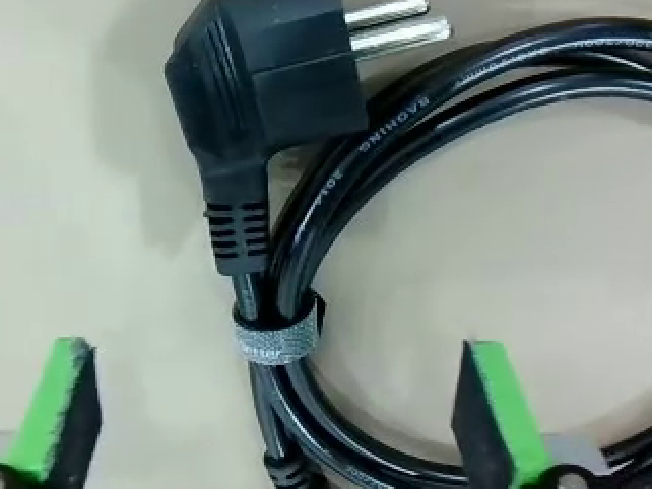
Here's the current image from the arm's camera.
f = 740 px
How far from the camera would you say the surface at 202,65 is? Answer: Around 124 mm.
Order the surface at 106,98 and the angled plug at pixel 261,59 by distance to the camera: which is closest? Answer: The angled plug at pixel 261,59.
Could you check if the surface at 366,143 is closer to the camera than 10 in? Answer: Yes.
